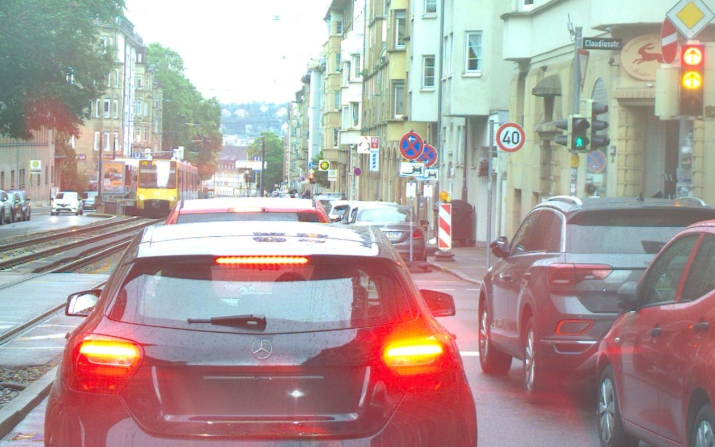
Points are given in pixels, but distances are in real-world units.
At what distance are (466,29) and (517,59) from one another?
3.74m

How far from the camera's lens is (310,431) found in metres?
7.56

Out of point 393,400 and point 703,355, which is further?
point 703,355

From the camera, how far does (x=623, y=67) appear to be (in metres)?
37.2

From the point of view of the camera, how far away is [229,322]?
7.59 meters

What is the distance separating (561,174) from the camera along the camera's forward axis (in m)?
44.2

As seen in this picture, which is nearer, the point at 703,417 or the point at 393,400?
the point at 393,400

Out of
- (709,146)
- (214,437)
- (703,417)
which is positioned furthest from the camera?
(709,146)

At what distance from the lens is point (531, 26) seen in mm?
48705

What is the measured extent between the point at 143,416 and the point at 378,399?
915mm

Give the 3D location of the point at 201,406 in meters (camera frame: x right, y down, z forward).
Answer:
(-0.60, 0.70, 7.50)

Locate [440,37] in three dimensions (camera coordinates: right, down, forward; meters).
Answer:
(3.11, -6.90, 72.91)

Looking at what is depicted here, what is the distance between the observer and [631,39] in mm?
32438

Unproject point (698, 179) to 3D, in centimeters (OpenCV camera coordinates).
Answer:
(623, -81, 3578)

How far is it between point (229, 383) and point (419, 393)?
75cm

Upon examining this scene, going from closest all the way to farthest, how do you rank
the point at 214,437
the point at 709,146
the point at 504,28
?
the point at 214,437 < the point at 709,146 < the point at 504,28

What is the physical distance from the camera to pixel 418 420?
24.9 feet

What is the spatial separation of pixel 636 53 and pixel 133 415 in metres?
29.2

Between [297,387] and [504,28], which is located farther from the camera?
[504,28]

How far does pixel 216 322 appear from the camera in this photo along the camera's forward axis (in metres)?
7.59

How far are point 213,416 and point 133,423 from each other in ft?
1.04

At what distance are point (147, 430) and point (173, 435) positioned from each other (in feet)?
0.37

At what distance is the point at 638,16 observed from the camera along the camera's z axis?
114 feet
